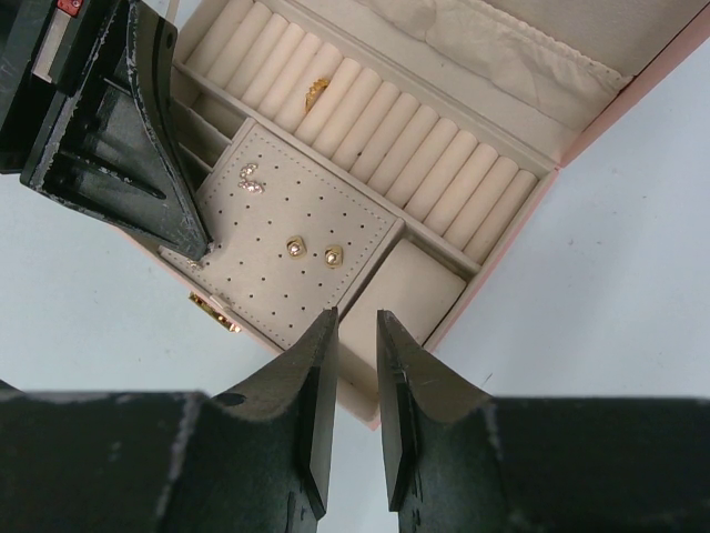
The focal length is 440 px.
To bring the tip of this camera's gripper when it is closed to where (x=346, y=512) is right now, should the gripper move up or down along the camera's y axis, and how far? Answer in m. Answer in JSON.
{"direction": "down", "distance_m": 0.154}

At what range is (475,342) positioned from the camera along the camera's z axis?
30.1cm

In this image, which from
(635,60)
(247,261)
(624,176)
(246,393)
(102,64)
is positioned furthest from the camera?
(624,176)

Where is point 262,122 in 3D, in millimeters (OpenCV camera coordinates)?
(-57, -86, 252)

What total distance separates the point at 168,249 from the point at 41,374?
0.646 feet

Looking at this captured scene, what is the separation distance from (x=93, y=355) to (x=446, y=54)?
33.4 centimetres

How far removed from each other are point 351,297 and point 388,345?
0.429 feet

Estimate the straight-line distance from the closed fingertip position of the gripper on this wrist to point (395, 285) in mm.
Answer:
86

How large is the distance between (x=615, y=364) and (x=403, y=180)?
190 mm

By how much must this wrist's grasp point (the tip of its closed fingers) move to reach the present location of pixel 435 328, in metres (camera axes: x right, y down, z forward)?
(0.041, 0.014, 0.080)

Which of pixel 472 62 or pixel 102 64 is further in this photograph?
pixel 472 62

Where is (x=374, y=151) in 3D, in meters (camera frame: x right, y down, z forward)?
(0.008, -0.069, 0.251)

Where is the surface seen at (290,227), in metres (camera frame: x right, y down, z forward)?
(-0.040, -0.025, 0.247)

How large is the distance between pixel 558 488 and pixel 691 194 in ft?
1.10

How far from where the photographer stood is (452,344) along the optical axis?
0.30 m

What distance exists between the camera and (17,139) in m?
0.19

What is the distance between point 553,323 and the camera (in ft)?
0.97

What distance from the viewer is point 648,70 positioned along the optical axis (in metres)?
0.17

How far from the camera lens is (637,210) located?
0.29 metres

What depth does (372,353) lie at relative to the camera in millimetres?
239

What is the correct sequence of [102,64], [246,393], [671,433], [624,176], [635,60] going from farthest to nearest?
[624,176]
[102,64]
[635,60]
[246,393]
[671,433]

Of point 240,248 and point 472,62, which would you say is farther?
point 240,248

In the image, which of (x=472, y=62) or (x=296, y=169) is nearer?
(x=472, y=62)

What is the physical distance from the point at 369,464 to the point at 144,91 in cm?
26.6

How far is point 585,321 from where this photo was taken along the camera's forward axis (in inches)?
11.50

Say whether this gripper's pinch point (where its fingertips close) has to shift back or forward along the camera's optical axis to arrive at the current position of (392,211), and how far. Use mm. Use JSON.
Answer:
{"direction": "forward", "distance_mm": 89}

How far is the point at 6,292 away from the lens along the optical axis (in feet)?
1.16
